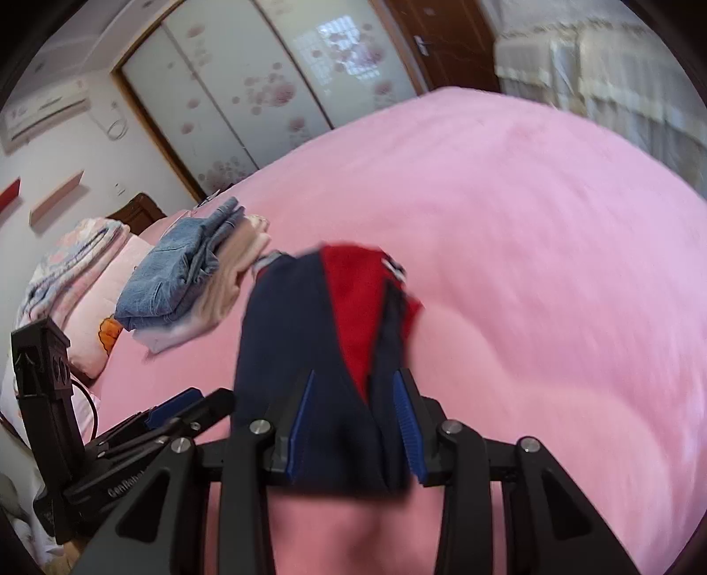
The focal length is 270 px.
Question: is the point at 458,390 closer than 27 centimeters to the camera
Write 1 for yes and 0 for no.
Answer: 1

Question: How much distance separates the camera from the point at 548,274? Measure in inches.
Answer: About 7.1 inches.

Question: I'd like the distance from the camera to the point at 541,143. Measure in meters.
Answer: About 0.305 meters.

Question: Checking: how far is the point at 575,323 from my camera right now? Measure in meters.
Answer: About 0.148 meters.

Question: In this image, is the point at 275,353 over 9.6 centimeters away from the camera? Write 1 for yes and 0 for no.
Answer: 1

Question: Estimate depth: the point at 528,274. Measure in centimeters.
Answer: About 19.2 centimeters.

